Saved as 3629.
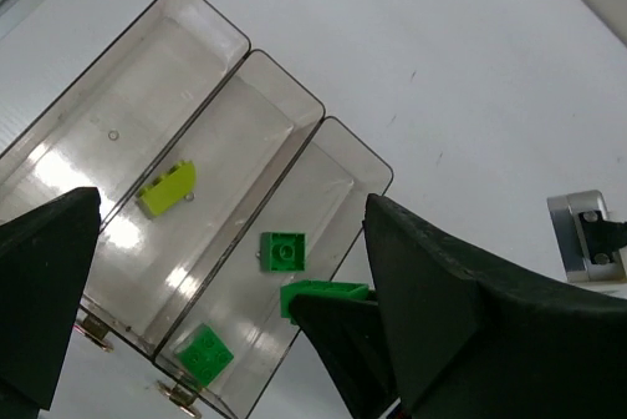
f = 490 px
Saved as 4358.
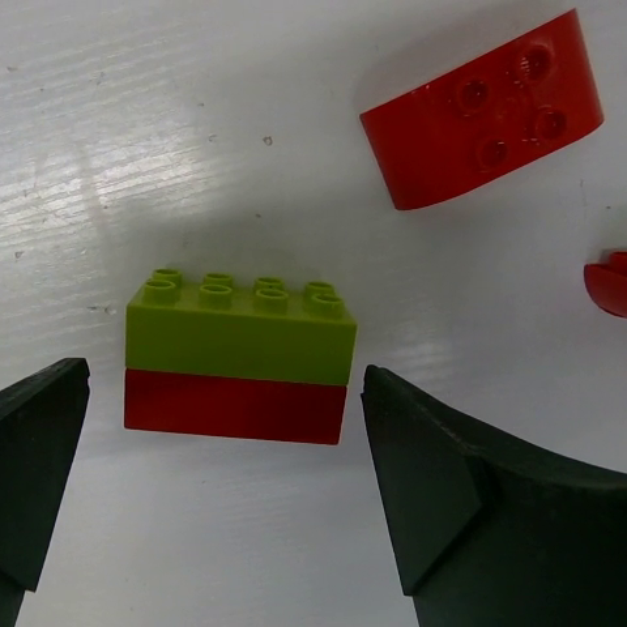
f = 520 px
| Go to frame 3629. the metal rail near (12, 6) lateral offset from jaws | Left 186 mm. |
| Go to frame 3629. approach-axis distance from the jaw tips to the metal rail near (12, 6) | 253 mm. |
